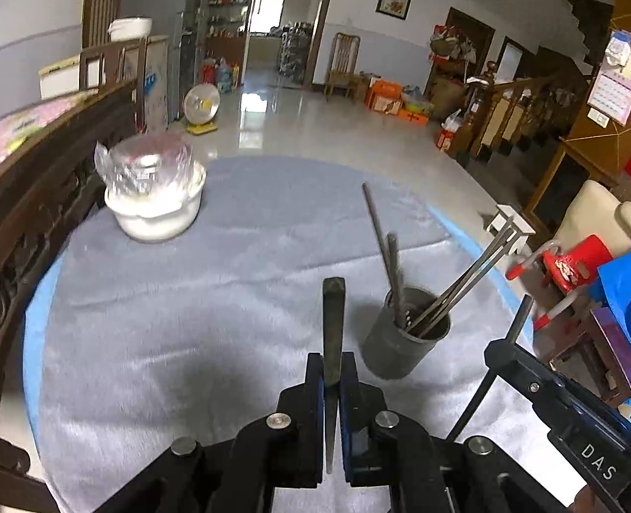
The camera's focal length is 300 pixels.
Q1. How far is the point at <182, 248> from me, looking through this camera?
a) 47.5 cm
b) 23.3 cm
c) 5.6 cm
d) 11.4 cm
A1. a)

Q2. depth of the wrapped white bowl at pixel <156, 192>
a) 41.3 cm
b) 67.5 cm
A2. a)

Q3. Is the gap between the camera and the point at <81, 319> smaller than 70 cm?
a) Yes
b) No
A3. a)

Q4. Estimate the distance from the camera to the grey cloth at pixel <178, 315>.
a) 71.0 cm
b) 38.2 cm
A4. b)

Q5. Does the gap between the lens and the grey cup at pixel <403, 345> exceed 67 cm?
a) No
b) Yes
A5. a)

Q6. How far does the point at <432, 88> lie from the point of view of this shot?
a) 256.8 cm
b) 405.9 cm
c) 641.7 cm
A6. b)

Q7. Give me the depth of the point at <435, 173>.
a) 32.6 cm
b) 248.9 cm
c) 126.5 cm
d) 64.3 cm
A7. b)

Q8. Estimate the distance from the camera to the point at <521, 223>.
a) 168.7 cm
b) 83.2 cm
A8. a)

